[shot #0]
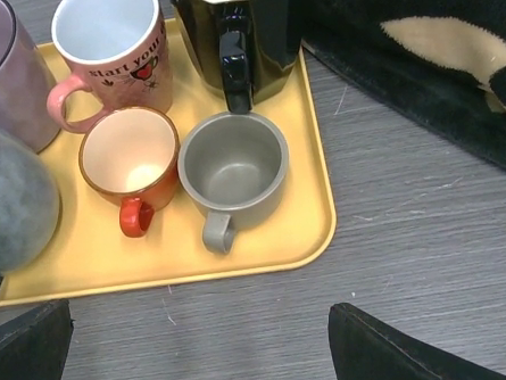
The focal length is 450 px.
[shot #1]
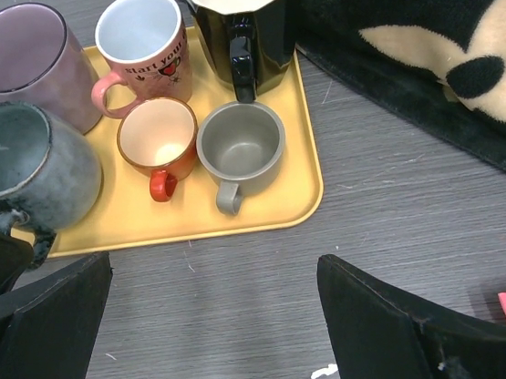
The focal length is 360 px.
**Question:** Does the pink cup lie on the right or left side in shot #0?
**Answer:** Left

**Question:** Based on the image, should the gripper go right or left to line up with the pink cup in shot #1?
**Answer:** Left

